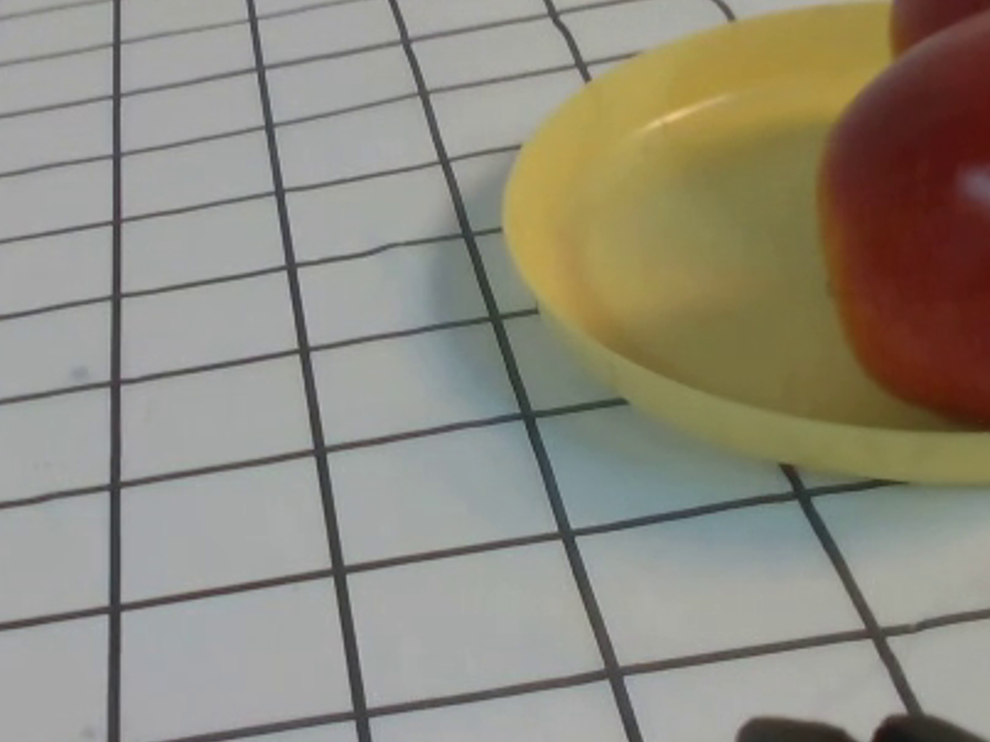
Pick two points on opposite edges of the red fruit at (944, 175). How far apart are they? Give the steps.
Physical size ≈ 7.1 cm
Edge pixels: (944, 33), (944, 411)
Size in pixels = 411 - 33 = 378 px
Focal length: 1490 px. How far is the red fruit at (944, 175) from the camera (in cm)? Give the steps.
Distance from the camera = focal length · physical size / size in pixels = 1490 · 7.1 / 378 = 28.0 cm
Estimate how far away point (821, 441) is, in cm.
29.7
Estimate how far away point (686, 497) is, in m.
0.316
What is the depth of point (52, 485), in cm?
35.1
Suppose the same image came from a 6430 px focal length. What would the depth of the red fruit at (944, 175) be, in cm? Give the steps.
Distance from the camera = focal length · physical size / size in pixels = 6430 · 7.1 / 378 = 120.8 cm
